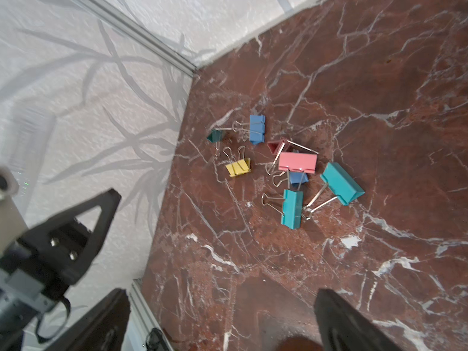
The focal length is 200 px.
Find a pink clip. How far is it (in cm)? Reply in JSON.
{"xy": [294, 161], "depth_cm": 29.8}
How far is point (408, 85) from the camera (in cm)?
23.8
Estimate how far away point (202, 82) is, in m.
0.63
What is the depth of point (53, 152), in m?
0.54
